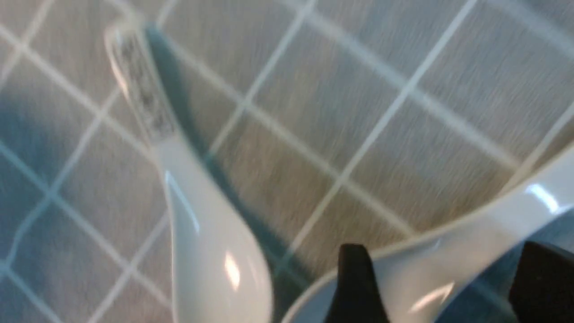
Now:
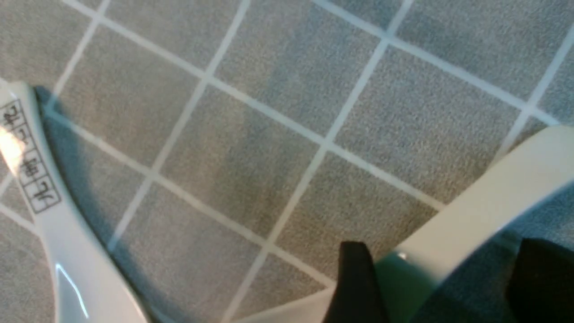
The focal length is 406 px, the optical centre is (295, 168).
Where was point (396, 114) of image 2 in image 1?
[477, 66]
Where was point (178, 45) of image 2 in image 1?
out of view
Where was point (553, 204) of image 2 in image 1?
out of view
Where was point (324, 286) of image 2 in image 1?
[391, 216]
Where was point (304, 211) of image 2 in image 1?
[380, 148]
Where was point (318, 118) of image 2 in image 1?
[402, 64]
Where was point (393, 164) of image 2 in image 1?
[468, 112]
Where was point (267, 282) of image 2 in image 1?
[339, 207]
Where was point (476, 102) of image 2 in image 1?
[555, 61]
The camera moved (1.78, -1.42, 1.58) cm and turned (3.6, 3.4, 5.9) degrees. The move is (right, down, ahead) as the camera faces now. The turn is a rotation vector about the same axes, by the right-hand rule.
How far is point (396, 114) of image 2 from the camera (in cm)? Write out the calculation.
In image 1: (477, 66)
Lens distortion: small
With the camera's turn undone = (477, 66) rotated by (-3.6, -3.4, -5.9) degrees = (437, 79)
Disparity in x = 437 − 396 = 41 px
Pixels from centre = 437 − 295 = 142 px
Depth = (focal length × move right − pixels from centre × move ahead) ÷ disparity = (406 × 1.78 − 142 × 1.58) ÷ 41 = (722.68 − 224.36) ÷ 41 = 498.32 ÷ 41 = 12.2 cm
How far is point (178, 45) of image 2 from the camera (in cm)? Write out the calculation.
In image 1: out of view, so can't triangulate
Estimated depth ≈ 13.6 cm
